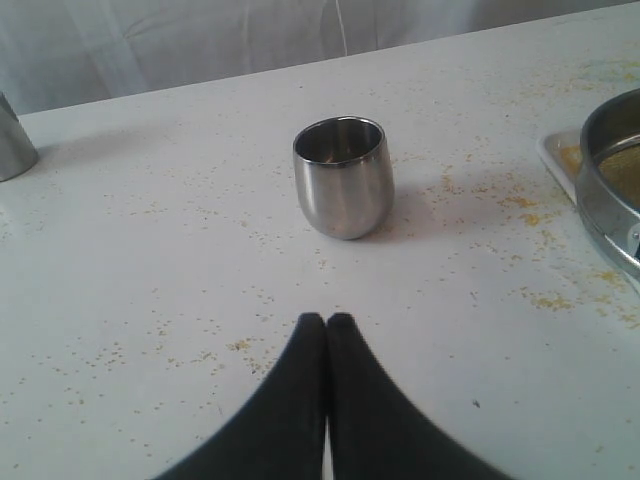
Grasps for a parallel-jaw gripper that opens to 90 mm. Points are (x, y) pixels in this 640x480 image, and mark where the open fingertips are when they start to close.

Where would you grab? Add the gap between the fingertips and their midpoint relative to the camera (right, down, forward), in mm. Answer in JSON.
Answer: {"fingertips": [[284, 184], [403, 165]], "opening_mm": 90, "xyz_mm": [19, -32, 366]}

